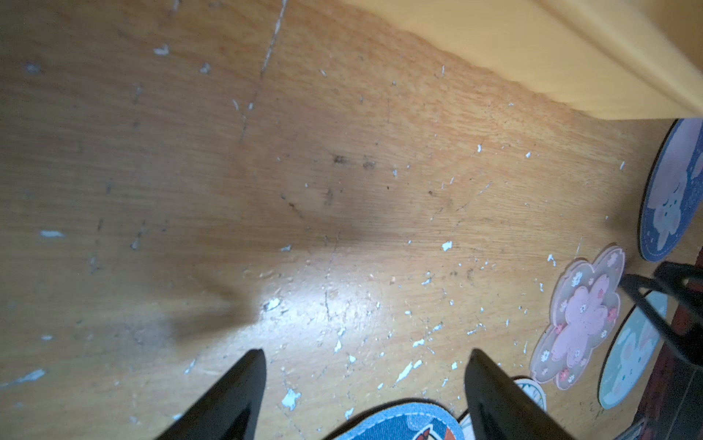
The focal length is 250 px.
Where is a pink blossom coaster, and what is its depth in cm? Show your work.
Position in the image: (584, 307)
Opposite edges: (558, 387), (603, 251)
Size in the image = sqrt((603 - 558)**2 + (387 - 251)**2) = 143 px
True size ~ 14.7 cm
Distance = focal length * true size / size in the image = 250 * 14.7 / 143 = 25.7 cm
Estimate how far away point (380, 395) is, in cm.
15.5
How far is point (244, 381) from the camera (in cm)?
8.0
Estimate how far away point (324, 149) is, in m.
0.106
